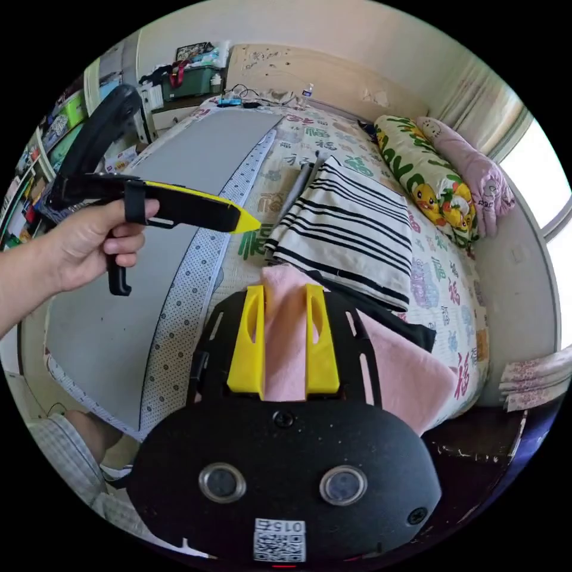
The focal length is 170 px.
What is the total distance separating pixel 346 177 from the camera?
20.31 inches

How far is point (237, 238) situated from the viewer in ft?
1.59

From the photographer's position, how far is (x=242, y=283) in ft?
1.45

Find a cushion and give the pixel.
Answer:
(428, 173)

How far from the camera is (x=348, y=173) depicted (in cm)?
52.1

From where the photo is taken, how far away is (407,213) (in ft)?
1.56

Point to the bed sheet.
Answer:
[441,280]

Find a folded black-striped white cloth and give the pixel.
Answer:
(351, 232)

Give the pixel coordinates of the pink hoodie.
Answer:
(392, 364)

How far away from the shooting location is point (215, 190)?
50.9 cm

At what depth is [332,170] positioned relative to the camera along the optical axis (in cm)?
50.9
